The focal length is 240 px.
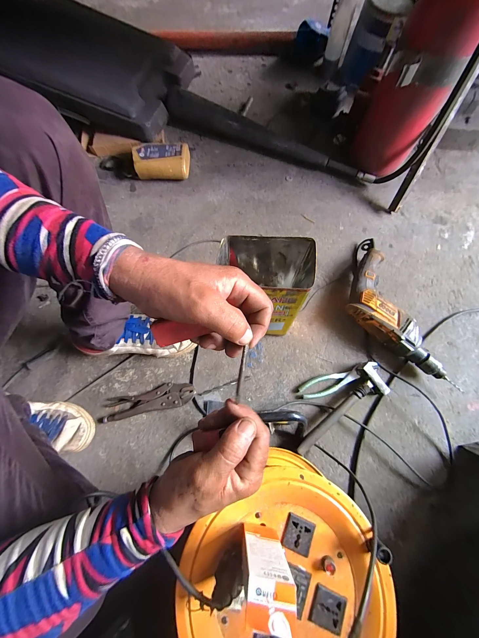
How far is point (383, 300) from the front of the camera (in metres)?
0.588

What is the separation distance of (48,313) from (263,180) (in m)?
0.781

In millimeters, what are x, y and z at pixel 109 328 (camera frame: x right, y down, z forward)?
(-262, 19, 476)

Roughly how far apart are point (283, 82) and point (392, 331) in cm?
114.2

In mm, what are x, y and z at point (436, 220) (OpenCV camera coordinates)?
(630, -316, 758)

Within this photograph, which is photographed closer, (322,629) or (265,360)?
(322,629)

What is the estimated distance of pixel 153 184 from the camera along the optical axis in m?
0.809

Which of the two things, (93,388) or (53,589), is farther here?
(93,388)

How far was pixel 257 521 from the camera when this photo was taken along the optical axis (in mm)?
358

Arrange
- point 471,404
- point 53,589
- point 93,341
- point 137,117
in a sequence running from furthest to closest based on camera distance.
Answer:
point 137,117, point 471,404, point 93,341, point 53,589

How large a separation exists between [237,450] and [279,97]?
129.4 centimetres

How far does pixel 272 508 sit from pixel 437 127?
943 mm

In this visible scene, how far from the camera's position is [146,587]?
0.537 metres

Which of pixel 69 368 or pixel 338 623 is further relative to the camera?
pixel 69 368

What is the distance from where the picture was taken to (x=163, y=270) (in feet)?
0.626

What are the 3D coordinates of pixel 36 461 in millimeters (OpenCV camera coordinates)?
(-270, 190, 315)

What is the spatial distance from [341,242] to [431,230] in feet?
0.959

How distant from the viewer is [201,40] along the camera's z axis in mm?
1089

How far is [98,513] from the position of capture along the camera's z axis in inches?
8.80

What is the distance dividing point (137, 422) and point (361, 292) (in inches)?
25.04

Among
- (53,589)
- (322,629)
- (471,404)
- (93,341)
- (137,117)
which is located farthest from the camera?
(137,117)

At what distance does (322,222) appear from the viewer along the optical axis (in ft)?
2.465

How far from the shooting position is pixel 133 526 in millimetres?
203
